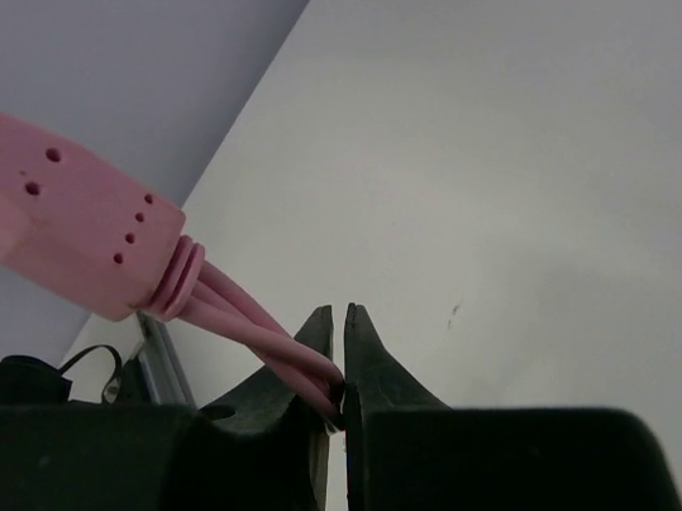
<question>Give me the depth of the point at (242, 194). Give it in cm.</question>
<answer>Approx. 50.7 cm.</answer>
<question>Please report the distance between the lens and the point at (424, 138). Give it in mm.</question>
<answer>Approx. 331 mm.</answer>
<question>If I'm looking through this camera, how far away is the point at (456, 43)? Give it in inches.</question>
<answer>Approx. 13.6 in.</answer>
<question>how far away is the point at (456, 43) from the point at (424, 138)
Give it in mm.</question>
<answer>Approx. 77 mm.</answer>
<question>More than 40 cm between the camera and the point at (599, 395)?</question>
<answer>No.</answer>
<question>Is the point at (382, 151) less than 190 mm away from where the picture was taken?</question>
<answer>No.</answer>
